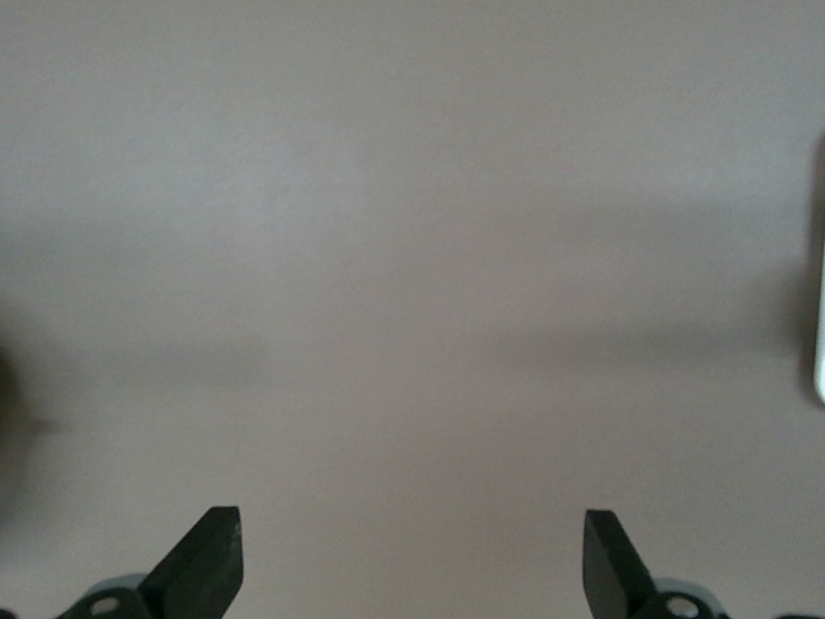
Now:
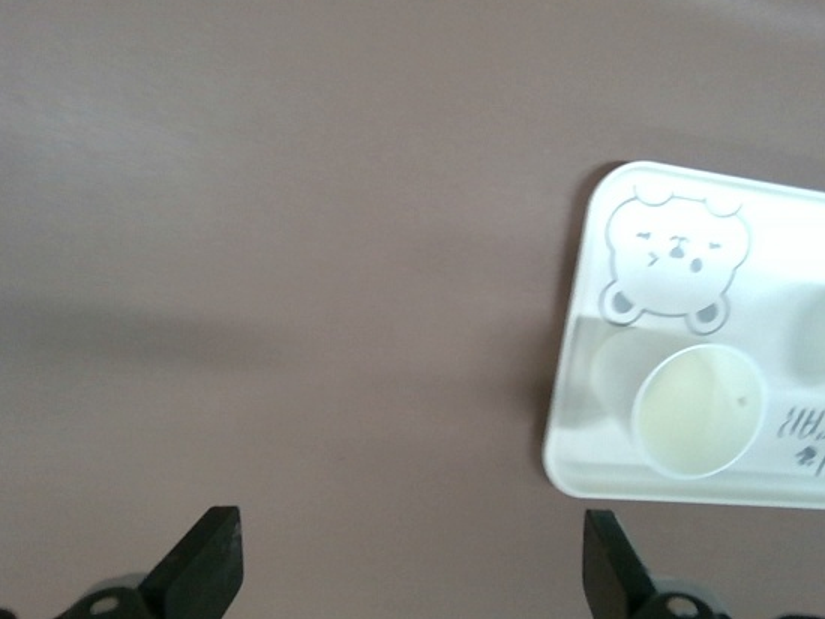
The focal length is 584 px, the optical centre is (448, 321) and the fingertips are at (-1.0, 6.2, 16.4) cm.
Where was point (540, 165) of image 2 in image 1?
[784, 130]
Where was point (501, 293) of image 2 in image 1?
[760, 247]
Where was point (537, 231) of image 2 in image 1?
[784, 188]
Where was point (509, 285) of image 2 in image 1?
[766, 239]
